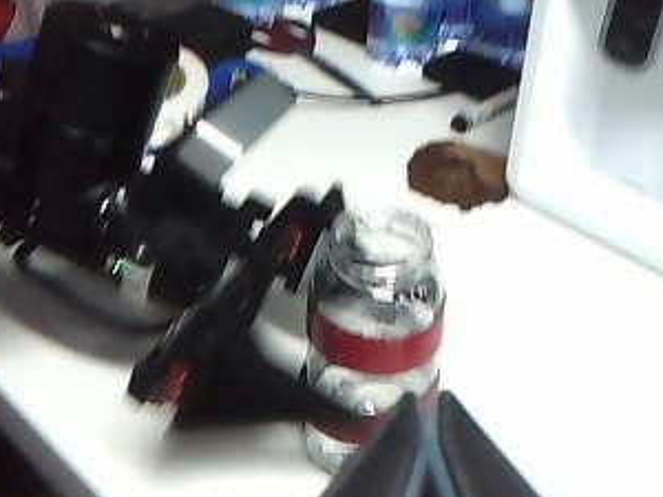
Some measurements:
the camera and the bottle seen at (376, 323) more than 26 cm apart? yes
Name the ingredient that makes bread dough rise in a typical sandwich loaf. Yeast
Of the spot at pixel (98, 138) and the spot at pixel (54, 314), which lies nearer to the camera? Should be the spot at pixel (98, 138).
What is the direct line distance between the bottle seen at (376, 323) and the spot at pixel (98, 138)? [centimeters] I get 14.7 cm.
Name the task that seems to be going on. Robot grippers handling a glass jar
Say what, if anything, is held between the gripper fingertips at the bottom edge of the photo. Nothing can be seen held between those fingertips.
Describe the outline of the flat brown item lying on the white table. It has a roughly rounded outline.
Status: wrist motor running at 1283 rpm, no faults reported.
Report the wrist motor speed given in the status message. 1283 rpm
